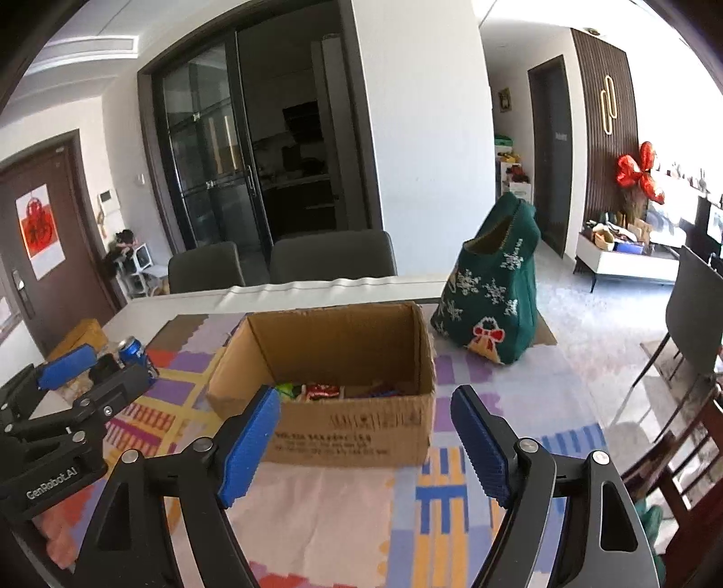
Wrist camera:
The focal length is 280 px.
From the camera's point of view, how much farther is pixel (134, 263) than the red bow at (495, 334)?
About 115.4 cm
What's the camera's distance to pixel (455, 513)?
About 23.9 cm
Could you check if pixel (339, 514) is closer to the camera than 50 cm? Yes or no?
Yes
